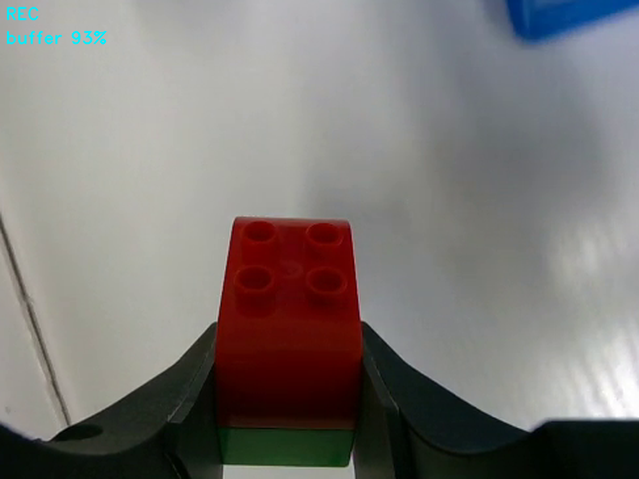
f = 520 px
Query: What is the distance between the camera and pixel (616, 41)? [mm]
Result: 193
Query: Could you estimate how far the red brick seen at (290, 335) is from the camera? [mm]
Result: 109
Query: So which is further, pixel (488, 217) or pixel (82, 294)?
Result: pixel (82, 294)
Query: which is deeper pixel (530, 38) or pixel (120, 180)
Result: pixel (120, 180)
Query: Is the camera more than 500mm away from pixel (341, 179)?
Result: No
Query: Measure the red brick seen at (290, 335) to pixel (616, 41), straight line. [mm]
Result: 168
